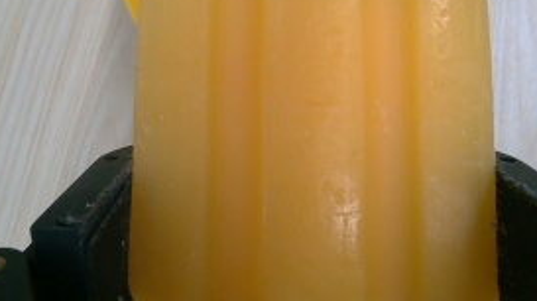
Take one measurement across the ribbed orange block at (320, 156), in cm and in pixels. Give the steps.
True size ≈ 6.6 cm
Opposite edges: (136, 156), (492, 156)
Apparent size = 492 - 136 = 356 px
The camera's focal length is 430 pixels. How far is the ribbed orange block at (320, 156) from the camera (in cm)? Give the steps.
Distance from the camera = focal length * true size / apparent size = 430 * 6.6 / 356 = 8.0 cm
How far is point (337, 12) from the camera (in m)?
0.08
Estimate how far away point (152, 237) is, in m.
0.08
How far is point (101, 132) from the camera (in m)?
0.20
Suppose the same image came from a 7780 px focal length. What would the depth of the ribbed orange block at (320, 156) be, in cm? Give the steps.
Distance from the camera = focal length * true size / apparent size = 7780 * 6.6 / 356 = 144.2 cm
